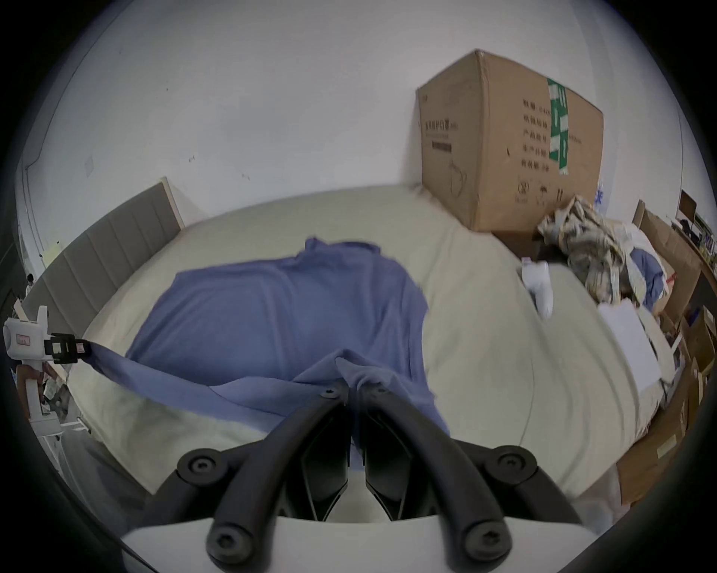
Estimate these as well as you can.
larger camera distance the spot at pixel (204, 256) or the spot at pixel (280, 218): the spot at pixel (280, 218)
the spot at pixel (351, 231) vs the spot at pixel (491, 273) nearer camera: the spot at pixel (491, 273)
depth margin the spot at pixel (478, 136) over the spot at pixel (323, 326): 6.7 centimeters
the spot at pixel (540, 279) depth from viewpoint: 31.0 centimeters
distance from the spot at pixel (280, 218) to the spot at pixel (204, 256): 31.4 centimeters
